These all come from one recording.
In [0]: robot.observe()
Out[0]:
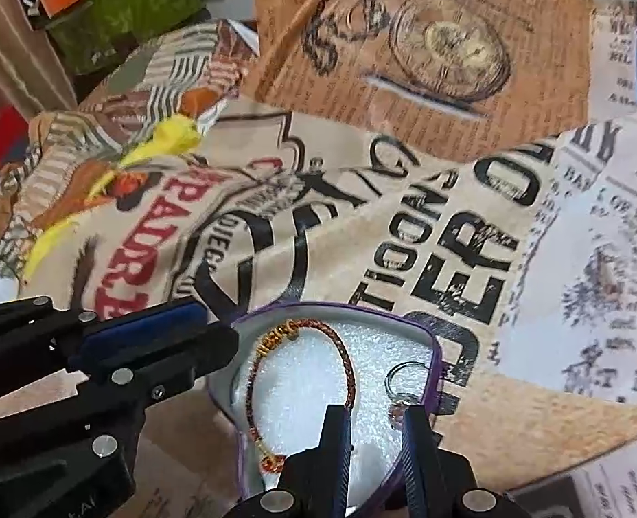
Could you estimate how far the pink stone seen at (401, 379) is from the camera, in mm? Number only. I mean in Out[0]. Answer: 164
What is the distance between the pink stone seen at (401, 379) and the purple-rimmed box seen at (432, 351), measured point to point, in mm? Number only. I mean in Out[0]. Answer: 17
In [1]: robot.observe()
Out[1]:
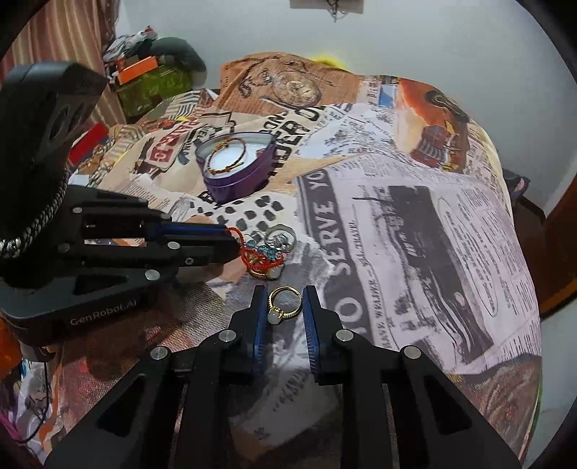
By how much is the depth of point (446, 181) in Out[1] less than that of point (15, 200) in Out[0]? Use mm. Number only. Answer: 447
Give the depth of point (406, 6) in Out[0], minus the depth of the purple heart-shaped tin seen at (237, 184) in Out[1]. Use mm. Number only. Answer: 159
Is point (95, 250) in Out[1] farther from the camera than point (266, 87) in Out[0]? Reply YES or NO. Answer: NO.
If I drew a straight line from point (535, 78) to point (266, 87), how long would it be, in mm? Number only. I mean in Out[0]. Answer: 274
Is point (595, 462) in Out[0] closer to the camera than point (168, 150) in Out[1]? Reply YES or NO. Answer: YES.
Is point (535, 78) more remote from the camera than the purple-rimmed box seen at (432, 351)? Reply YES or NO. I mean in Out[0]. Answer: YES.
